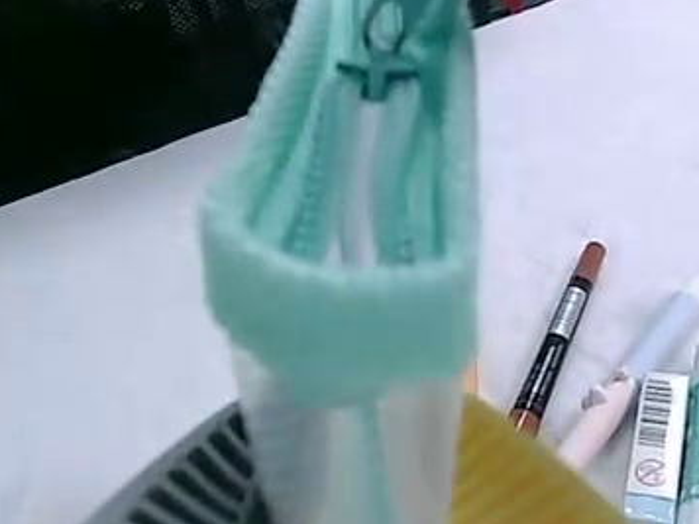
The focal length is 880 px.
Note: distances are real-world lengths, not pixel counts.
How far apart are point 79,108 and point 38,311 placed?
283 mm

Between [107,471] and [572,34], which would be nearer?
[107,471]

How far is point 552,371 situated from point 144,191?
255 mm

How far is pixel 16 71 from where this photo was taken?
2.066 feet

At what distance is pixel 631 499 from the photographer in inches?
10.65

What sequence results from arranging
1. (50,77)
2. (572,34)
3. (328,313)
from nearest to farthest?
(328,313) < (572,34) < (50,77)

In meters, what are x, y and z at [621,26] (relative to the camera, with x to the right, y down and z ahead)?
(0.163, -0.141, 0.519)

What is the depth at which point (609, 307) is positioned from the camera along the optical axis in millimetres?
353

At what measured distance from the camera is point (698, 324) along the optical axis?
33.7 cm

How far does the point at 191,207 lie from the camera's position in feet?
1.514

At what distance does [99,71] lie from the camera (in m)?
0.643

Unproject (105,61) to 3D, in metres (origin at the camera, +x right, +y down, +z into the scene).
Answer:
(-0.175, -0.144, 0.638)

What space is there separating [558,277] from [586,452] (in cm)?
9.4

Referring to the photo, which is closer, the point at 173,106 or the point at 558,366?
the point at 558,366

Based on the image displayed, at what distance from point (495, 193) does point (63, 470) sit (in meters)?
0.224

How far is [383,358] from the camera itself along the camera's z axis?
0.110 metres

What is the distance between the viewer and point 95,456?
1.139 feet

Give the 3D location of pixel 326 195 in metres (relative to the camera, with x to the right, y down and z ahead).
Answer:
(-0.003, -0.010, 0.128)

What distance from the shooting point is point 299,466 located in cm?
12.5

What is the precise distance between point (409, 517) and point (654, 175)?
1.055 ft

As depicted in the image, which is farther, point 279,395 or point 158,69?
point 158,69

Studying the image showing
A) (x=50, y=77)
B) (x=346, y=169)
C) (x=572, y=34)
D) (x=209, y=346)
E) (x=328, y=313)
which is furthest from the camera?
(x=50, y=77)

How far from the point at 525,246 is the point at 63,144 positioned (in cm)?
42.5
